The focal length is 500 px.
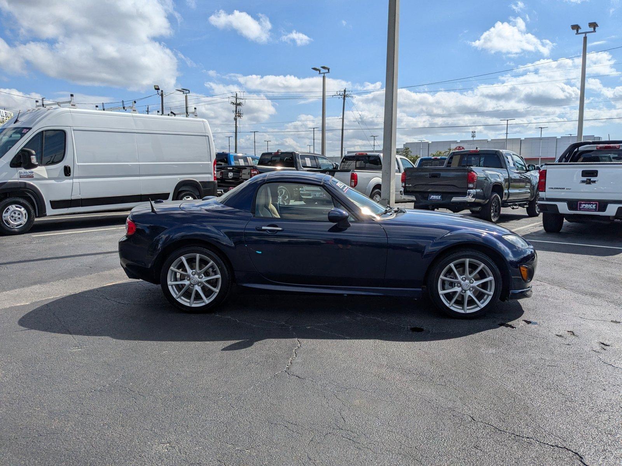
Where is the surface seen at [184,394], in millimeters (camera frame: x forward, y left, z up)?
(3281, 827, -1055)

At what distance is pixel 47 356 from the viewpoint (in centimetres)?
389

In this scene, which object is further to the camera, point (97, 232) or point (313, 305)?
point (97, 232)

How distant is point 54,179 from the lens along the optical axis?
10.6 m

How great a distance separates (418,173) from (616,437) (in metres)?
10.1

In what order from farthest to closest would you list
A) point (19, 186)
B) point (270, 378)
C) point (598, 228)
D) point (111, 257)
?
point (598, 228), point (19, 186), point (111, 257), point (270, 378)

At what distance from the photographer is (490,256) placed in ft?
16.4

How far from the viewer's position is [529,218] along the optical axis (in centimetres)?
1472

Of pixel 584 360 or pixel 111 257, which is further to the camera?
pixel 111 257

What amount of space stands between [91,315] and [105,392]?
6.18 ft

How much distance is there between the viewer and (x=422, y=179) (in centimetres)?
1241

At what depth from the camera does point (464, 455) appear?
2.63 m

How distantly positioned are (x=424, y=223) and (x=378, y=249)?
0.56 metres

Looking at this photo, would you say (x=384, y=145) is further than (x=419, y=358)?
Yes

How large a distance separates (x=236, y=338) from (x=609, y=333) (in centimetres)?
335

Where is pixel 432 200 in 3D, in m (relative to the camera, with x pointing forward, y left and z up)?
(12.38, -2.99, 0.79)

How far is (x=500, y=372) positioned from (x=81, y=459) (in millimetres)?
2791

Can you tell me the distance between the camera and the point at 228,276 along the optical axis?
4988 millimetres

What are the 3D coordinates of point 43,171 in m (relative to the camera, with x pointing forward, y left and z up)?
(10.44, 5.55, 1.29)

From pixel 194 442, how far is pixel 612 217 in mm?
9460

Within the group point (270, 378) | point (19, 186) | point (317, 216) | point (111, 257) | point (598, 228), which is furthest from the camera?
point (598, 228)

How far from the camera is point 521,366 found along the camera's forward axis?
12.4ft

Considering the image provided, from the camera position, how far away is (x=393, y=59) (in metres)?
12.3
